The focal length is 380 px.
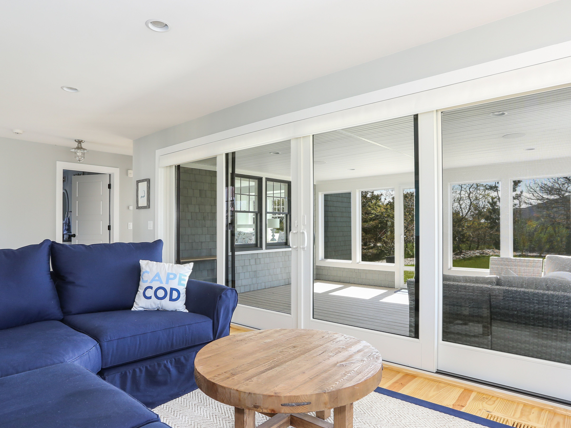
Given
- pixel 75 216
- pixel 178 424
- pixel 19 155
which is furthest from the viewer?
pixel 75 216

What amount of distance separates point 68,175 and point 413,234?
740 centimetres

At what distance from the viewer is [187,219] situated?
15.8 ft

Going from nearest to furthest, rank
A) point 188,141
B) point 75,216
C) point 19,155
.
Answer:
1. point 188,141
2. point 19,155
3. point 75,216

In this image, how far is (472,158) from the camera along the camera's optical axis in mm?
2513

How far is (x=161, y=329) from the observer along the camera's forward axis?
7.55ft

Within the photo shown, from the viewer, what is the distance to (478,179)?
8.13 feet

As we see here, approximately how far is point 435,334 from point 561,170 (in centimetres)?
129

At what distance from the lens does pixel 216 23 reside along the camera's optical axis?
2.52 metres

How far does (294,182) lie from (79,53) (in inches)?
78.0

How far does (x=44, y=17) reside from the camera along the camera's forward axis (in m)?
2.47

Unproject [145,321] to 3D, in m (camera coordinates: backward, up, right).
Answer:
(-2.32, -0.67, -0.86)

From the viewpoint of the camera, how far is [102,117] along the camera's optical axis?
15.4 ft

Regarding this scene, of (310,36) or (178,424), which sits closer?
(178,424)

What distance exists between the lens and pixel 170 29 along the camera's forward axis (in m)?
2.60

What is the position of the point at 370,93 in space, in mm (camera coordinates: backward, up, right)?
(-2927, 933, 665)

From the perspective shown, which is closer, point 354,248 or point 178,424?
point 178,424

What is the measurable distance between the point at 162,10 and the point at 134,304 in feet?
6.35

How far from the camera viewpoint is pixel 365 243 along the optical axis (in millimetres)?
3067

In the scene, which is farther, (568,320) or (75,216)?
(75,216)

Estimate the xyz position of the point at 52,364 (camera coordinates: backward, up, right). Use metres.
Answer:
(-1.74, -0.70, -1.08)

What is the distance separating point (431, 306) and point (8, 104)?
4694 mm

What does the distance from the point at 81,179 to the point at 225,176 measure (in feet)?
13.4
